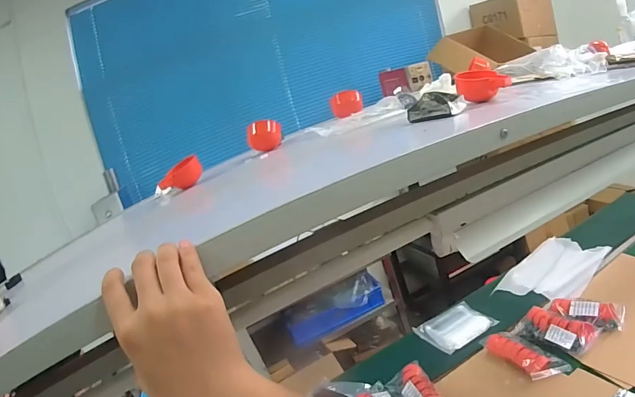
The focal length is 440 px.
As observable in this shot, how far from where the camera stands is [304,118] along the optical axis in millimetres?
2695

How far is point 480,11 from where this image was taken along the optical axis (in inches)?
110.47

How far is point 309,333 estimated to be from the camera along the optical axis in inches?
92.67

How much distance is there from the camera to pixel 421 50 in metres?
2.799

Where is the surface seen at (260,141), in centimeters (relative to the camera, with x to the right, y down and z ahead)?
(-10.4, -10.2, 77.2)

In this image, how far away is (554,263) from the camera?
4.877 ft

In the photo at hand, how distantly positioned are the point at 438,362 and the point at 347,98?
2.827 ft

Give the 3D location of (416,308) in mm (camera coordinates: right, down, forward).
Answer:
(647, 729, 2770)

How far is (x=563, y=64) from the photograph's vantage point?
24.35 inches

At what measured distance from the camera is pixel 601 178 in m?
0.512

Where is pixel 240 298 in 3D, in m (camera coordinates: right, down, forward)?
(-0.075, 0.090, 0.401)

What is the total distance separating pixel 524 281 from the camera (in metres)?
1.474

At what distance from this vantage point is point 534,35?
2555 mm
